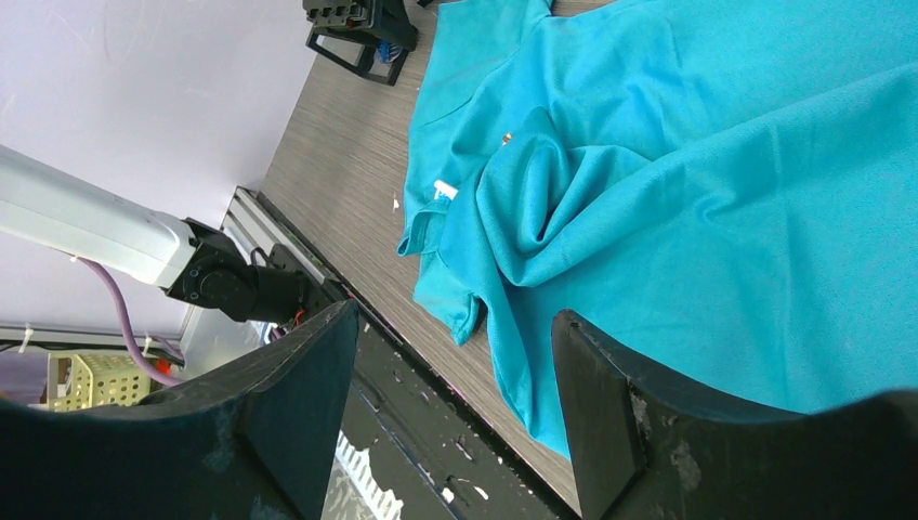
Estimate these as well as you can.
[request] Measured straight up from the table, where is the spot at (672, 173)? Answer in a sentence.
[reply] It's 4.1 centimetres up.
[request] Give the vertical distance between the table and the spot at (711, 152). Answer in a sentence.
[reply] It's 4.2 centimetres up.
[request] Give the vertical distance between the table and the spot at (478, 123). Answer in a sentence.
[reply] It's 1.7 centimetres up.
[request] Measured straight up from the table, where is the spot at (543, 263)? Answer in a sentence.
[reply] It's 4.0 centimetres up.
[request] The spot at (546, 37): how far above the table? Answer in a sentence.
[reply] It's 2.0 centimetres up.
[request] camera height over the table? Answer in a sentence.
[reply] The camera is at 29.7 centimetres.
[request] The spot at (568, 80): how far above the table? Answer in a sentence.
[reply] It's 1.9 centimetres up.
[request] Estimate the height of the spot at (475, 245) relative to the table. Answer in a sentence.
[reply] Its height is 5.9 centimetres.
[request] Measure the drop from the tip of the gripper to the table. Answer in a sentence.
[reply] The tips are 18.7 centimetres up.
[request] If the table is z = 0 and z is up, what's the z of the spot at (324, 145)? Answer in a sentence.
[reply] Its height is 0.0 centimetres.
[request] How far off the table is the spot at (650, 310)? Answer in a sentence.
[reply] It's 0.0 centimetres up.
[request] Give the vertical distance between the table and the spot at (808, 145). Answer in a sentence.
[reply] Its height is 2.5 centimetres.
